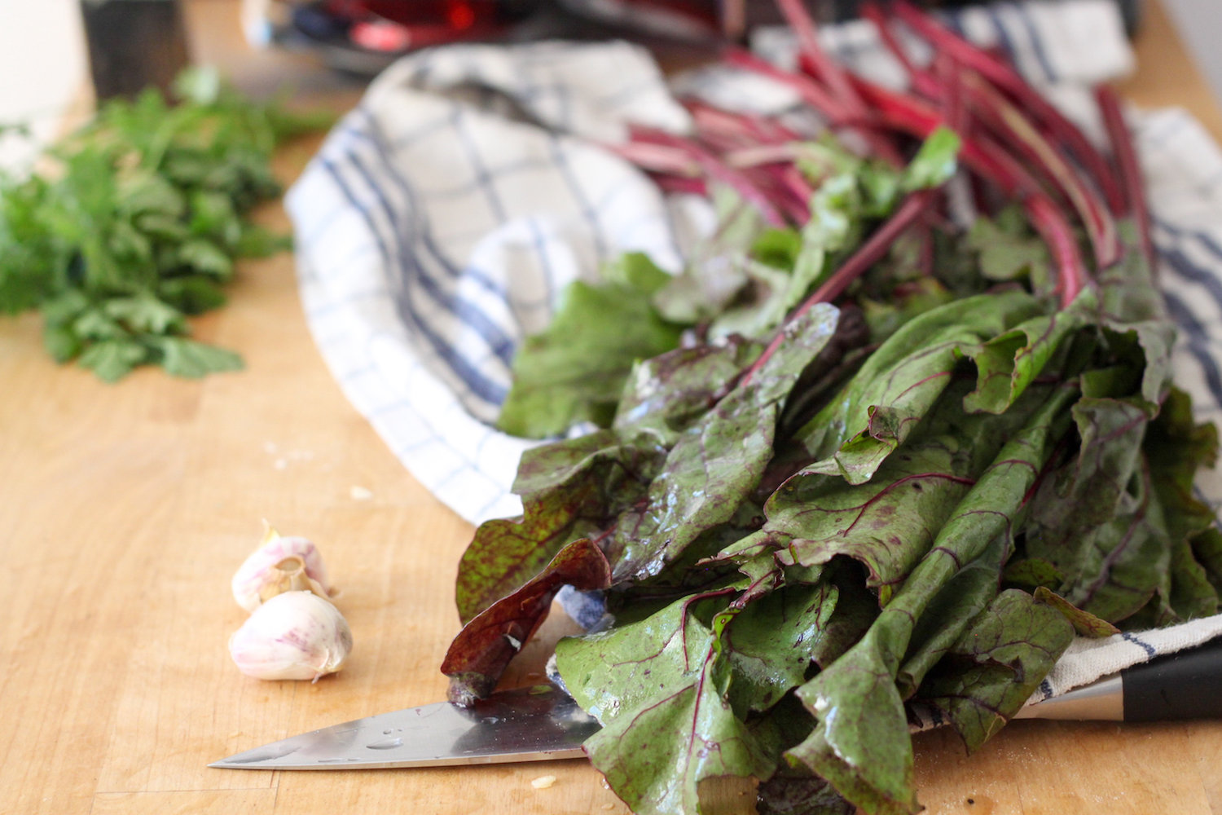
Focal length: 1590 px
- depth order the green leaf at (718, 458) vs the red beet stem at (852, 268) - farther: red beet stem
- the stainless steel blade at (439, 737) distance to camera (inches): 15.0
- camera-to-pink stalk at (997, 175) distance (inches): 21.2
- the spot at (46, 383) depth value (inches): 20.0
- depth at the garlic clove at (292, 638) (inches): 15.5
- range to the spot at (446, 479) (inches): 18.1
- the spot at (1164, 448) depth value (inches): 16.8
